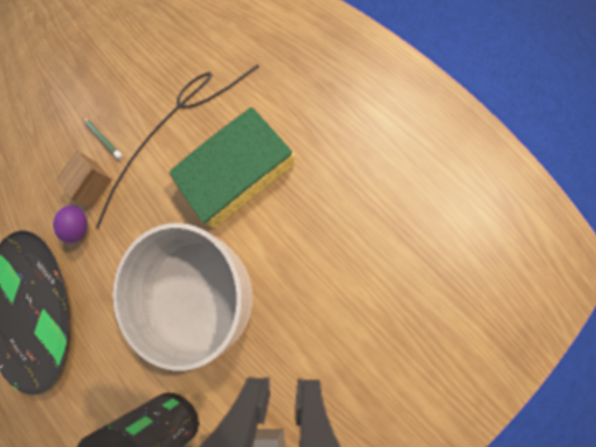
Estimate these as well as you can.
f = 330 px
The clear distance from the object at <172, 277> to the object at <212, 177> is 0.008 m.
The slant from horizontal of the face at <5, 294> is 1°.
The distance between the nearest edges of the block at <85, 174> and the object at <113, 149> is 0.020 m.
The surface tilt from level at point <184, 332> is 0°.
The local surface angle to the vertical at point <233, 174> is 90°.
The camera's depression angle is 77°.
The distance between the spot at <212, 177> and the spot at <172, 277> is 0.099 m.
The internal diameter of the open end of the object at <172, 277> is 0.104 m.
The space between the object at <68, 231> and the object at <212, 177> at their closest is 0.110 m.
